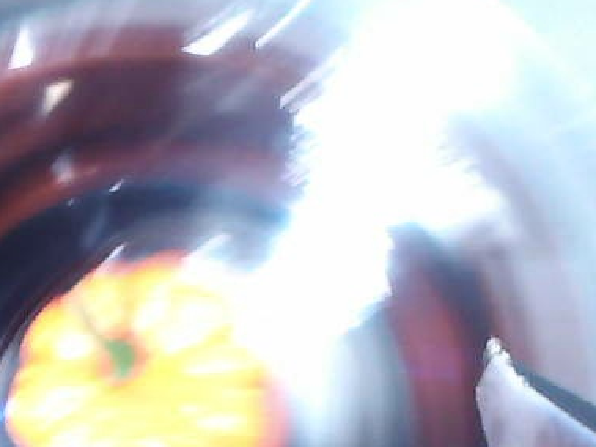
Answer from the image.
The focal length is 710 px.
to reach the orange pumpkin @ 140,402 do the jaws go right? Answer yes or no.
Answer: No.
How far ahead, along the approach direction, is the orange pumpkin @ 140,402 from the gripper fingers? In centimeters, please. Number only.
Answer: 4.4
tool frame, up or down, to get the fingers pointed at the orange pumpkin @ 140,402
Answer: down
